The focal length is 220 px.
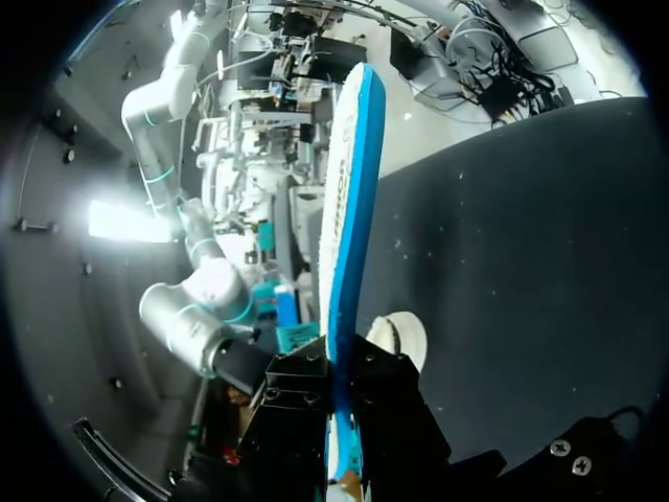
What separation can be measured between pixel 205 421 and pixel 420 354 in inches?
174.11

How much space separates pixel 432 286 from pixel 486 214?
0.111m

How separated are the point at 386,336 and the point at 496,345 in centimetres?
14.2

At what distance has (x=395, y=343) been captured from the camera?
25.4 centimetres

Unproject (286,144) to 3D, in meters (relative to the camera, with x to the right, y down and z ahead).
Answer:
(-0.958, -2.004, 3.509)

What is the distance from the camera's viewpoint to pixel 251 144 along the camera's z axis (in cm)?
335.8

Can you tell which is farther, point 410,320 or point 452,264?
point 410,320

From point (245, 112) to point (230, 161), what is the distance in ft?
1.700

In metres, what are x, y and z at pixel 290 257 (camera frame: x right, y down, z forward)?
(-0.323, 0.005, 1.393)

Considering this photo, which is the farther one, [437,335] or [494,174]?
[437,335]

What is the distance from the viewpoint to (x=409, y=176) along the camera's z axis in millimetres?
271

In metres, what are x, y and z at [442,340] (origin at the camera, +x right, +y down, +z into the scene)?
(0.123, 0.101, 0.234)

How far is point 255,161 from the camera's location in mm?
3552

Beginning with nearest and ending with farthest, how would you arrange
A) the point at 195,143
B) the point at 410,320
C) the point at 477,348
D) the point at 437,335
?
the point at 477,348 < the point at 437,335 < the point at 410,320 < the point at 195,143

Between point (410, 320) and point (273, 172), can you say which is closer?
point (410, 320)

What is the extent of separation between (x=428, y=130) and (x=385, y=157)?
1.668 feet

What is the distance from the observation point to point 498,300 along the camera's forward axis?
164mm

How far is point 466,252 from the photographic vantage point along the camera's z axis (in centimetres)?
19.8

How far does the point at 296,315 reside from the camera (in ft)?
5.190

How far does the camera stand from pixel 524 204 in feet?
0.430

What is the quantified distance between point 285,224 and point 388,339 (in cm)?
130.1

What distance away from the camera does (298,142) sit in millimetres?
3018

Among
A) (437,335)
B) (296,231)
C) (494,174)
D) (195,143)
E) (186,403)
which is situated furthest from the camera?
(186,403)
